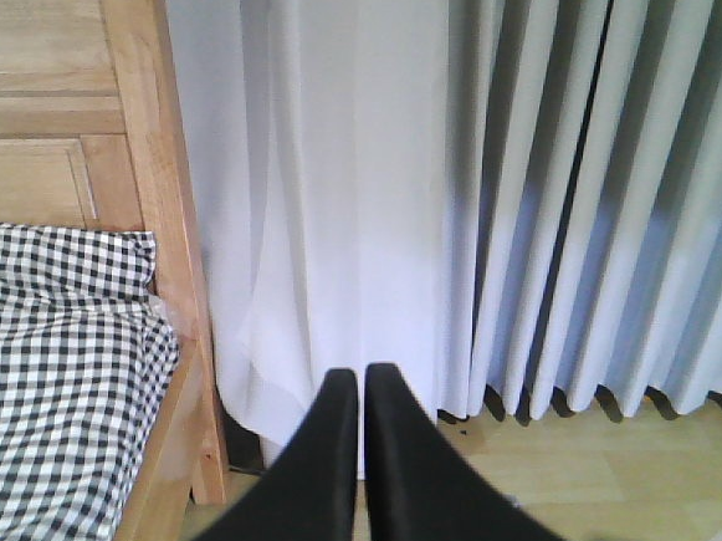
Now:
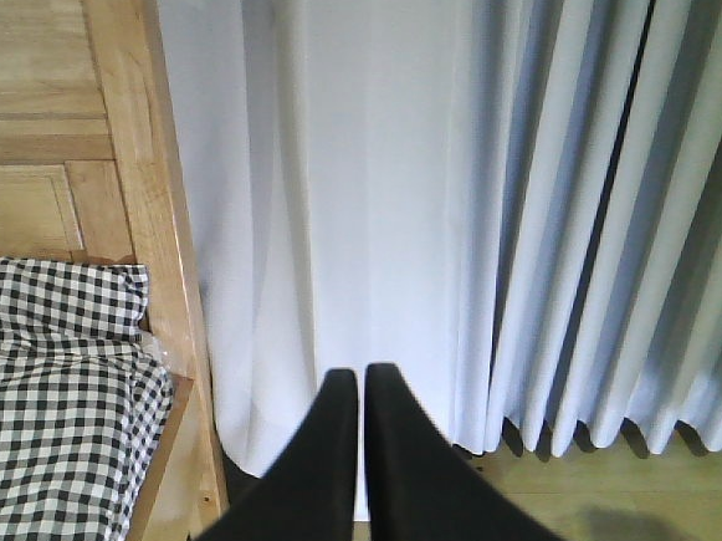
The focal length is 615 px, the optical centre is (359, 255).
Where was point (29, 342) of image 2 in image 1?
[48, 300]
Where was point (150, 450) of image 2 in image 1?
[160, 397]
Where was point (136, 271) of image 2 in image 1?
[144, 237]
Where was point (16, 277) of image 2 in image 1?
[36, 242]
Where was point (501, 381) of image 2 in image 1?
[482, 349]
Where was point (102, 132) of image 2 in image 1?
[114, 108]
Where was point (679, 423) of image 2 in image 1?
[649, 389]
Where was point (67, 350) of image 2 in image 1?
[83, 307]
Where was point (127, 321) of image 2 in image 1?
[136, 283]
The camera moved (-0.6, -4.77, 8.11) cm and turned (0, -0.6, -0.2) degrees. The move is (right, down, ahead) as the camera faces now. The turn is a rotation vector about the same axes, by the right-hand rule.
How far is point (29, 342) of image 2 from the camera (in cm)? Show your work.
Same point in image 1: (48, 300)
Lens distortion: small
Corrected for the turn = (48, 300) rotated by (0, 0.6, 0.2) degrees = (56, 299)
Parallax in y = 299 - 342 = -43 px
Pixels from centre = 299 - 255 = 44 px
Depth = (focal length · move down - pixels from centre · move ahead) / parallax = (615 · (-4.77) - 44 · 8.11) / (-43) = (-2933.55 - 356.84) / (-43) = -3290.39 / (-43) = 76.5 cm
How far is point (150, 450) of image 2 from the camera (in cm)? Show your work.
Same point in image 1: (160, 397)
Lens distortion: small
Corrected for the turn = (160, 397) rotated by (0, 0.6, 0.2) degrees = (167, 396)
Parallax in y = 396 - 450 = -54 px
Pixels from centre = 396 - 255 = 141 px
Depth = (focal length · move down - pixels from centre · move ahead) / parallax = (615 · (-4.77) - 141 · 8.11) / (-54) = (-2933.55 - 1143.51) / (-54) = -4077.06 / (-54) = 75.5 cm
